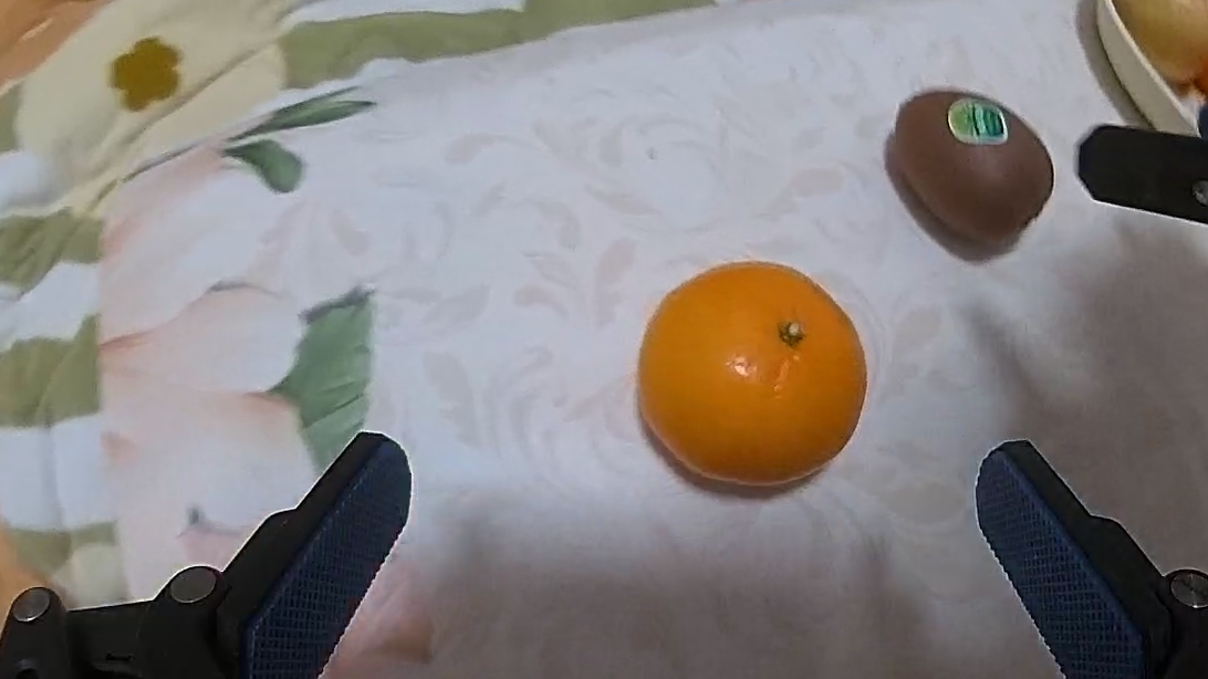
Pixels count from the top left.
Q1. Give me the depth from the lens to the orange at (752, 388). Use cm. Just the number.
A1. 15.1

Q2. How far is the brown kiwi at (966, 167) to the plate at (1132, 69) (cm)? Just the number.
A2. 16.0

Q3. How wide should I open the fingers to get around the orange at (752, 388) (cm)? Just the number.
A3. 5.7

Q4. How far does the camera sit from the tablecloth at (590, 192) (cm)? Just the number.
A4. 22.4

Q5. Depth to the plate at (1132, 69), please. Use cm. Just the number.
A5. 28.3

